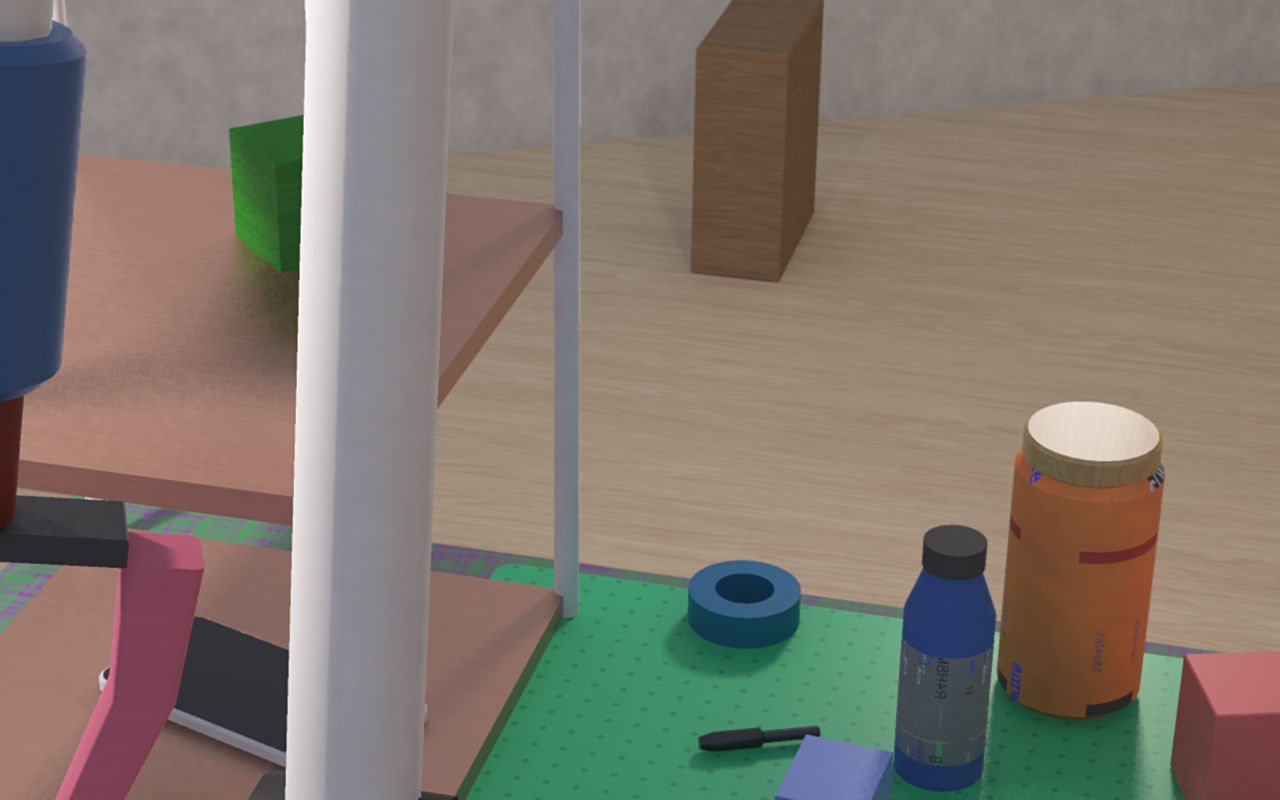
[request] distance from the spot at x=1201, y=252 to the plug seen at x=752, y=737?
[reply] about 3.09m
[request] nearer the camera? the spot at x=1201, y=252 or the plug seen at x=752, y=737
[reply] the plug seen at x=752, y=737
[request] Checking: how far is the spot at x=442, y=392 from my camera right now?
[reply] about 1.11m
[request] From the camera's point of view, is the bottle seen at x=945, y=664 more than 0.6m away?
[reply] yes
